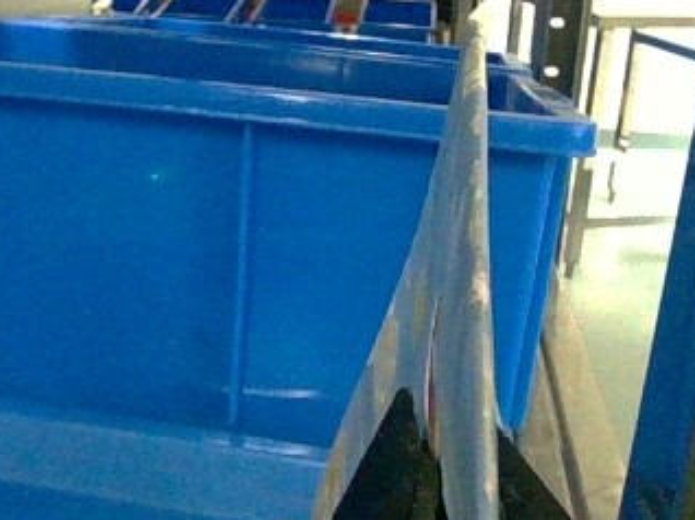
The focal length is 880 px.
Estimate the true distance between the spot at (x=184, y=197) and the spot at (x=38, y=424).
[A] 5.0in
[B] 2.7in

A

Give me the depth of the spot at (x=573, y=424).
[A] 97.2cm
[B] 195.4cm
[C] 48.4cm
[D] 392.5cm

C

